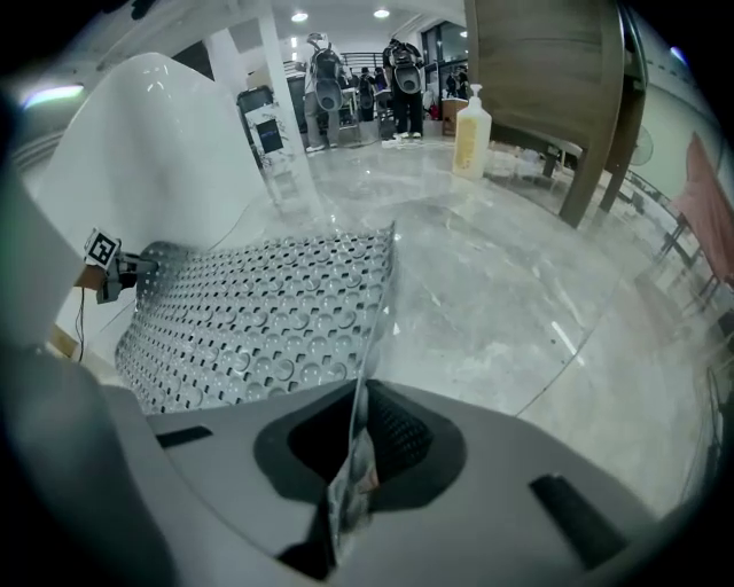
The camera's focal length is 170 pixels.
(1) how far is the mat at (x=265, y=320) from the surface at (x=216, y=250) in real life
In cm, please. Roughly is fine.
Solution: That's roughly 35cm.
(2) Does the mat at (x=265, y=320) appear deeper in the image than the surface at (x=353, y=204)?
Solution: no
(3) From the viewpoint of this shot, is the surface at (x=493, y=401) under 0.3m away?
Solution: yes
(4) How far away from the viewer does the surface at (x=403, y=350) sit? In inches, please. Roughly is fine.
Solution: Close to 6in.
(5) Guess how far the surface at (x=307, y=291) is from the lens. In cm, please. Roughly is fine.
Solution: Roughly 21cm.
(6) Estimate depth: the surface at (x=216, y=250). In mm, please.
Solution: It's 354mm away.
